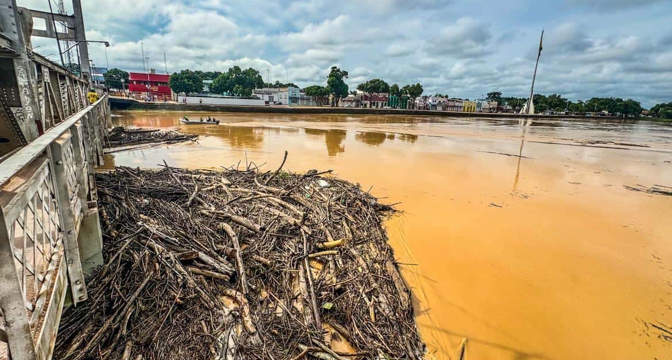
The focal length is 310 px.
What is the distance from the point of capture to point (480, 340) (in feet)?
13.7

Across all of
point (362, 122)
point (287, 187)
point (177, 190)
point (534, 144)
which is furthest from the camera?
point (362, 122)

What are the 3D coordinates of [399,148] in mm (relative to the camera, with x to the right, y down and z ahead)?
(4013, -2020, 19216)

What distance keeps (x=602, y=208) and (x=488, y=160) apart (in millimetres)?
7001

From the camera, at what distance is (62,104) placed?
6821mm

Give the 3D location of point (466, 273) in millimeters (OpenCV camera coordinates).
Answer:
(2376, 1693, 5582)

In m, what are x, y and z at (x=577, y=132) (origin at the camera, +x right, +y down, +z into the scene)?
(29.60, -5.83, 37.09)

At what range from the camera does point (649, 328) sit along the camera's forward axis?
448 cm

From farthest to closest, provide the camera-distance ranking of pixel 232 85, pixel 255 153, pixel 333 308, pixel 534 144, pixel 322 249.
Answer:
pixel 232 85
pixel 534 144
pixel 255 153
pixel 322 249
pixel 333 308

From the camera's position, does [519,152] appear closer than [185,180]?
No

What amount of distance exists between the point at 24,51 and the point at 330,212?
4961mm

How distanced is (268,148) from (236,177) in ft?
31.0

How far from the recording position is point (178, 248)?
13.9 ft

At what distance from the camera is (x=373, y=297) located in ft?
14.0

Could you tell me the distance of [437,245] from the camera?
21.3 feet

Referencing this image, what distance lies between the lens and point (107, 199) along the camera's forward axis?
210 inches

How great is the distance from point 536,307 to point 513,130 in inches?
1450

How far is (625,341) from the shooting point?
13.9ft

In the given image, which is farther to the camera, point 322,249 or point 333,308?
point 322,249

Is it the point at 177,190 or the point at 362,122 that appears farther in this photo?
the point at 362,122

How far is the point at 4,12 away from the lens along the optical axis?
3367 mm

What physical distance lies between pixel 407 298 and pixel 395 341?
3.30ft

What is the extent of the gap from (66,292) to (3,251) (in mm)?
1603
